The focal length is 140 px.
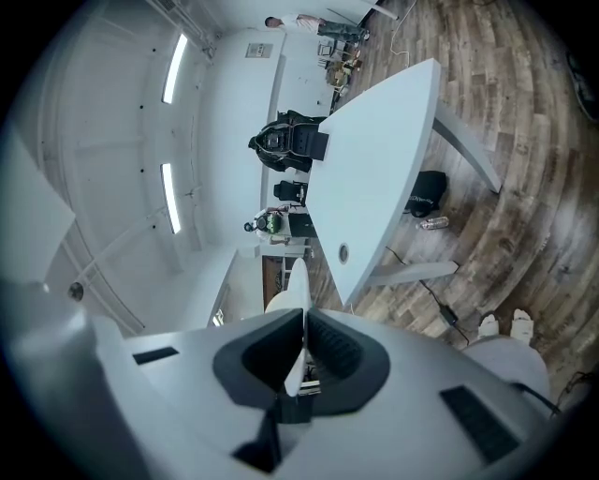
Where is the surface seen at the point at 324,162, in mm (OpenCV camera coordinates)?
(103, -374, 643)

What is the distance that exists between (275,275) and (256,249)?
967 mm

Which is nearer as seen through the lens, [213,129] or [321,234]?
[321,234]

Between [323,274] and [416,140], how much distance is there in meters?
2.647

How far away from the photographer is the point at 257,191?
3.156 metres

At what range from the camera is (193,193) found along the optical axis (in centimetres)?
273.7

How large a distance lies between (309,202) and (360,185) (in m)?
0.591

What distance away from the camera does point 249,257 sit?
3.811m

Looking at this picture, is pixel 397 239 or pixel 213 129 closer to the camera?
pixel 397 239

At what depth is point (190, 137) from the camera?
6.965ft

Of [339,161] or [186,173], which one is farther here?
[186,173]

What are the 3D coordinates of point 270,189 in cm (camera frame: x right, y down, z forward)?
(-79.8, -117.7, 325.1)

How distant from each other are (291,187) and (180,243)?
2924 mm

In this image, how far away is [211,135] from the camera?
235.4cm

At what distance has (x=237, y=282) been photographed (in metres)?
4.111

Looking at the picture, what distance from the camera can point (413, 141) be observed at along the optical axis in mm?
167

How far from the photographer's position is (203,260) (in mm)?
3179

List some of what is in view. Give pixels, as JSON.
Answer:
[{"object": "plate", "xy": [292, 292]}]
